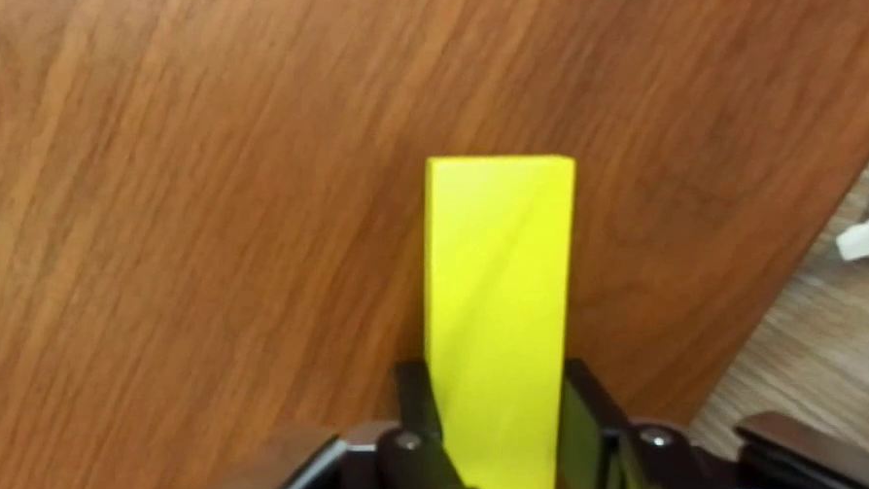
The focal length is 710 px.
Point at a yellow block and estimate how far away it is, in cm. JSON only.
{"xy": [497, 196], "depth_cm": 14.8}
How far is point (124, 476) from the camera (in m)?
0.182
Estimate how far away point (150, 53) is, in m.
0.153
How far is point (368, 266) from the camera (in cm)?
16.8
